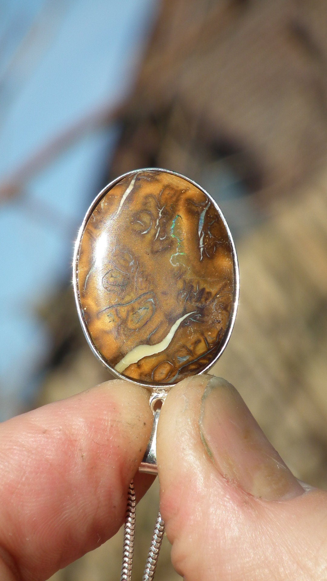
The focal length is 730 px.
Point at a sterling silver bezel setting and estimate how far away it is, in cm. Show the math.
Pixel: (76, 291)
Edges: (133, 171), (170, 387)
Span in the image = √((170 − 133)² + (387 − 171)²) = 219 px
True span ≈ 3.0 cm
Depth = focal length × true span / span in the image = 730 × 3.0 / 219 = 10.0 cm
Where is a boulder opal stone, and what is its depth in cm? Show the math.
Pixel: (156, 277)
Edges: (149, 169), (161, 384)
Span in the image = √((161 − 149)² + (384 − 169)²) = 215 px
True span ≈ 2.9 cm
Depth = focal length × true span / span in the image = 730 × 2.9 / 215 = 9.8 cm
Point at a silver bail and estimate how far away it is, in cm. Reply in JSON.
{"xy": [150, 450], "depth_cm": 9.8}
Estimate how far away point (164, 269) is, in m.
0.099
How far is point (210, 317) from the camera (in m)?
0.099
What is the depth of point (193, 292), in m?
0.099
